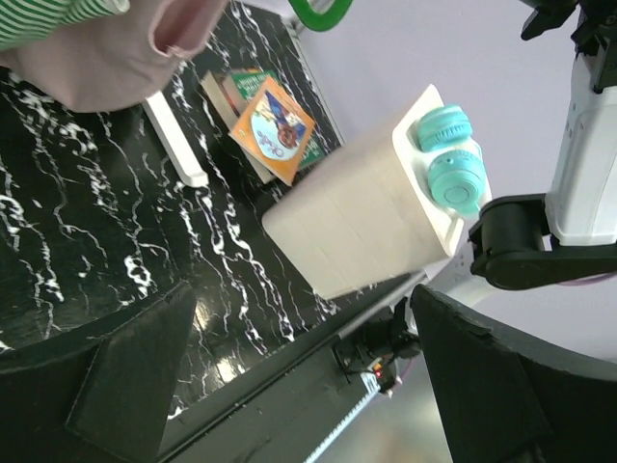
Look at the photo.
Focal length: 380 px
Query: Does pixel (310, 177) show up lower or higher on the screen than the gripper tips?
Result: Higher
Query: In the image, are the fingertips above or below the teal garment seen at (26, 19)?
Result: Below
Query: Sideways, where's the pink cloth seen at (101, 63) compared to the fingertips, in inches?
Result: Left 9 in
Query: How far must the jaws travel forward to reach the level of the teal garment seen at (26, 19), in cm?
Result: Approximately 26 cm
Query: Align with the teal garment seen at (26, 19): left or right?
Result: Left
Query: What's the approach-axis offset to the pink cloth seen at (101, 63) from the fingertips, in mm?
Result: Approximately 306 mm
